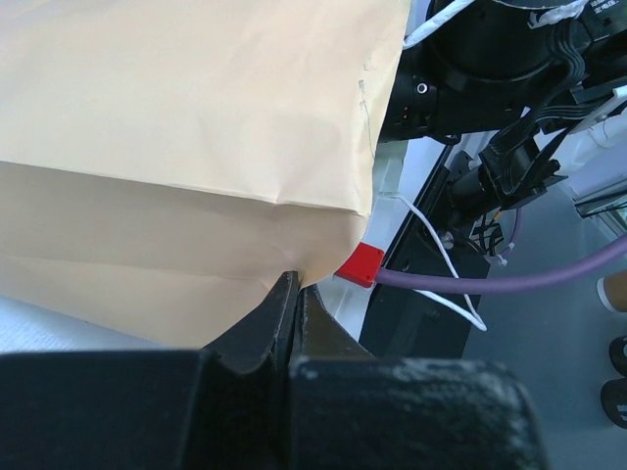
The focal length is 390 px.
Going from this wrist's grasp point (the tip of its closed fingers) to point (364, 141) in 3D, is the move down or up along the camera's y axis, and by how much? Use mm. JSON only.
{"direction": "up", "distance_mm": 49}

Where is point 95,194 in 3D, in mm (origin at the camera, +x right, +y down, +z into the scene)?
(-74, -15, 131)

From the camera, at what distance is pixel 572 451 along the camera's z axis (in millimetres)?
498

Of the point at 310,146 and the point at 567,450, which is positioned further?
the point at 567,450

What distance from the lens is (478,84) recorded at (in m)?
0.180

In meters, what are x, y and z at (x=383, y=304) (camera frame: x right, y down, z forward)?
(0.080, 0.072, 0.429)

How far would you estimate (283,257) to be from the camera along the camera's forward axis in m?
0.141

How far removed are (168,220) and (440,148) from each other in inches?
20.81

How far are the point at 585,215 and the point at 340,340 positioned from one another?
0.848 m

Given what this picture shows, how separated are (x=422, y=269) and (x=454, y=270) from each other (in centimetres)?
5.2

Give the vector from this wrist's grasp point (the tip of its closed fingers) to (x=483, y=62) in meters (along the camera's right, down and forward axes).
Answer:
(0.082, -0.096, 0.021)

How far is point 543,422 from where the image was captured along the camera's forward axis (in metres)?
0.490

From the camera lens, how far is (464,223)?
0.532 metres

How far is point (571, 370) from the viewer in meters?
0.558

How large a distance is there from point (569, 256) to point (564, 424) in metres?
0.292

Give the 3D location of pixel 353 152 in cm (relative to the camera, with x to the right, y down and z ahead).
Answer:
(1.3, -2.8, 12.3)

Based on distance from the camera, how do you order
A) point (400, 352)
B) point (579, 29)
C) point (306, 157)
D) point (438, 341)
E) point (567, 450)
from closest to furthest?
point (306, 157) < point (579, 29) < point (400, 352) < point (438, 341) < point (567, 450)

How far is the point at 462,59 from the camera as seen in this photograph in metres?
0.175

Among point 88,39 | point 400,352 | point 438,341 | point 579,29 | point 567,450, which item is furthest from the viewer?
point 567,450

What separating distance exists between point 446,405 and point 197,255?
13.5 cm

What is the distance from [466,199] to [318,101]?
0.438m

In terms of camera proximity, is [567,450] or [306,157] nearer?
[306,157]

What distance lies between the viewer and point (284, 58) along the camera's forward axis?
0.144 meters

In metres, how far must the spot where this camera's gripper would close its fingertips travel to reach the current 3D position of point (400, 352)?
0.304

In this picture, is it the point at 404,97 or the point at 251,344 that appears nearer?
the point at 251,344

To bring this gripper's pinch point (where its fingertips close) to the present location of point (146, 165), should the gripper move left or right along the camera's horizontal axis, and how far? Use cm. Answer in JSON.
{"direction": "left", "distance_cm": 5.0}

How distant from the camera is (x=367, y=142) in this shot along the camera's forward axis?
127mm
